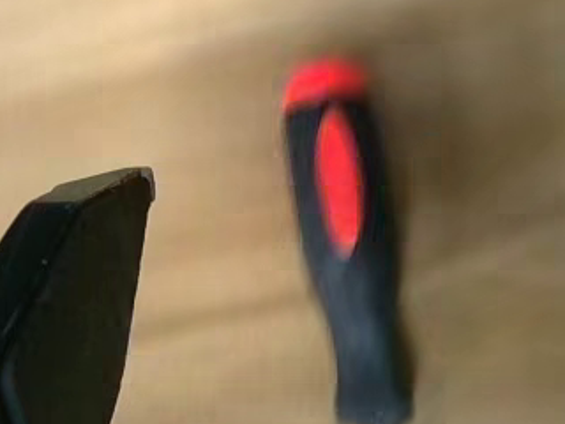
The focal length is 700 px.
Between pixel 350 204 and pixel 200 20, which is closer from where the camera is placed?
pixel 350 204

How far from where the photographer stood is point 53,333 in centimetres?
7.2

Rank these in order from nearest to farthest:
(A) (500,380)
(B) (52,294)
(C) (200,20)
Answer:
(B) (52,294)
(A) (500,380)
(C) (200,20)

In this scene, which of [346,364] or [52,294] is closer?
[52,294]

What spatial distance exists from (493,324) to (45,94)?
147 mm

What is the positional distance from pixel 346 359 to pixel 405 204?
42 mm

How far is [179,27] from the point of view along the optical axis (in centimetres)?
20.6

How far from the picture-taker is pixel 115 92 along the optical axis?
0.21m

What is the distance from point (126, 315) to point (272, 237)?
101 mm

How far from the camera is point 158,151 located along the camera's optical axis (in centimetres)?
20.3

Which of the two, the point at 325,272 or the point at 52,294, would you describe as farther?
the point at 325,272

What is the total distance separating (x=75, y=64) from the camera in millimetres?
214

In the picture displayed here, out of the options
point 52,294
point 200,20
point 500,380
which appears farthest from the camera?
point 200,20

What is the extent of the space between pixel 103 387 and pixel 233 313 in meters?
0.11

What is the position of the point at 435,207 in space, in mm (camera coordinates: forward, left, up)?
(181, -40, 1)

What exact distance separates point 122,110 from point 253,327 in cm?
7.4

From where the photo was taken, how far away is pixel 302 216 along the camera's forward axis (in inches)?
7.07

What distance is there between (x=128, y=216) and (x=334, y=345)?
9.7 centimetres

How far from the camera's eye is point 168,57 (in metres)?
0.21

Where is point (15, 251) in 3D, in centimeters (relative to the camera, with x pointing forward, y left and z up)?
(7.4, 2.7, -0.4)

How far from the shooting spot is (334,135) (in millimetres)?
174

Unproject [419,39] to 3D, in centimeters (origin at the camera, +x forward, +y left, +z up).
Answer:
(18.6, -3.7, 4.7)

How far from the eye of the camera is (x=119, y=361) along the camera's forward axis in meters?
0.09
